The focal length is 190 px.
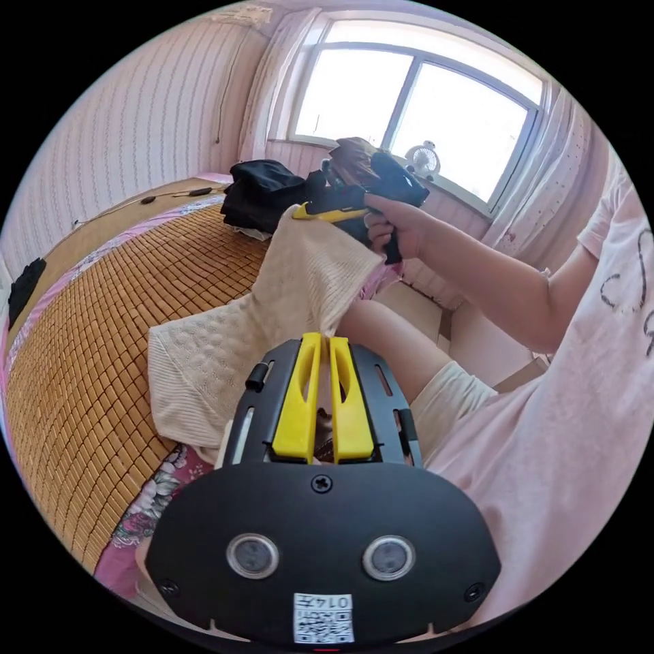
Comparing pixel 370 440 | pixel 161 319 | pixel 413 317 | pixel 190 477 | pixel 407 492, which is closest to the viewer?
pixel 407 492

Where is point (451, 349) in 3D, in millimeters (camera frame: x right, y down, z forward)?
(1210, 154, 1675)

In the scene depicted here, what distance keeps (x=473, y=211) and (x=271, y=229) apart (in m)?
2.013

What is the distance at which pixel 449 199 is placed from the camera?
145.1 centimetres

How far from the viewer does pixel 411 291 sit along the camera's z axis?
2.162 metres

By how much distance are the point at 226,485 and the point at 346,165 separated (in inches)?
35.31

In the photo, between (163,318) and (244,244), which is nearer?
(163,318)

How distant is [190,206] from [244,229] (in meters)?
0.686

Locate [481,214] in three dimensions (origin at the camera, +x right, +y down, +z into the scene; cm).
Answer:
(155.3, -122.1, 135.5)

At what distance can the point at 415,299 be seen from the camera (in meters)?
2.091

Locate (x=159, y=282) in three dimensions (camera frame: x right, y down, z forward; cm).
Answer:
(-60.7, -18.5, 51.1)

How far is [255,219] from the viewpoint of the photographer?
0.680 metres

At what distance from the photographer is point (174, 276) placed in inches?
21.20

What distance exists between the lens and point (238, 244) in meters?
0.730

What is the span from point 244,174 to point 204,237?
0.345 metres

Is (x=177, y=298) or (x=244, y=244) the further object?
(x=244, y=244)

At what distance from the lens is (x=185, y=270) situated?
0.571m

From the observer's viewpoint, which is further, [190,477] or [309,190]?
[309,190]

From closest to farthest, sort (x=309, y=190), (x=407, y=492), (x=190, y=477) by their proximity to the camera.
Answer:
(x=407, y=492) → (x=190, y=477) → (x=309, y=190)

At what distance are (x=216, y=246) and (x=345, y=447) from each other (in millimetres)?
893

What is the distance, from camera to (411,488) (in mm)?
44

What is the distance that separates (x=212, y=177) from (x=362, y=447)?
2.610 metres

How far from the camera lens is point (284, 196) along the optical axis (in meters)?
0.617
